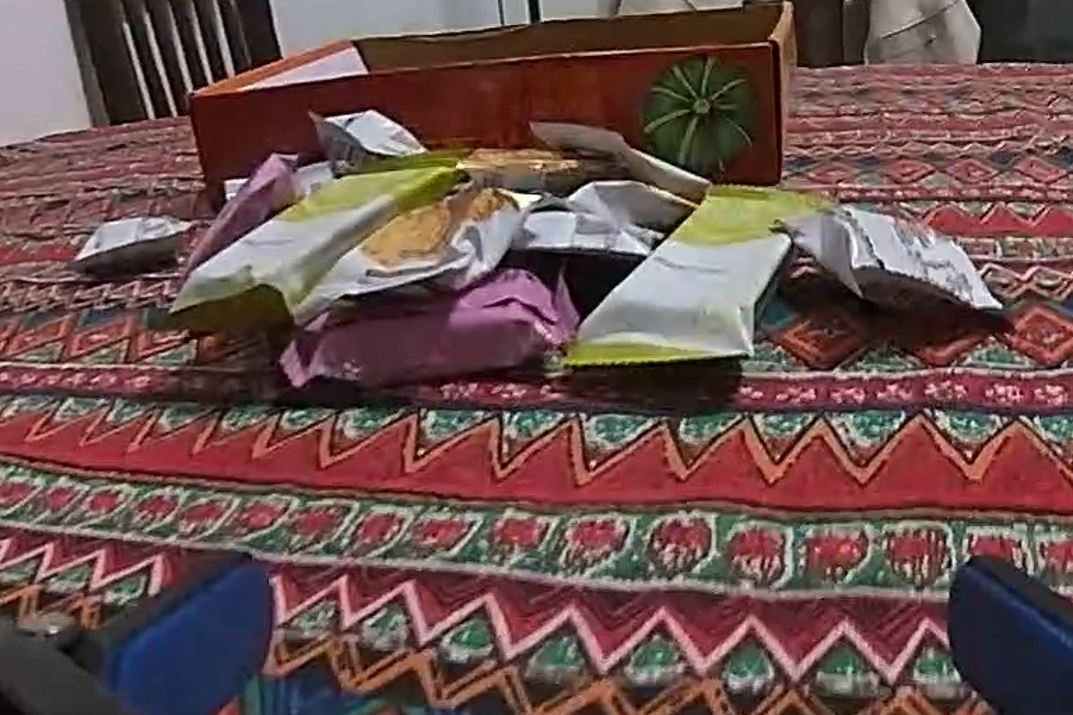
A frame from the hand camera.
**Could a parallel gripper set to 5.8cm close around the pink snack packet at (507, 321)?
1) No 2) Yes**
2)

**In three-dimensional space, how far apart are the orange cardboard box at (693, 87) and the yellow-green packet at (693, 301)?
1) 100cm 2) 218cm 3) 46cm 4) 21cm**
4)

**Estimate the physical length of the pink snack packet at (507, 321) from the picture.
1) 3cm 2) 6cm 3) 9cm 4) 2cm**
3)

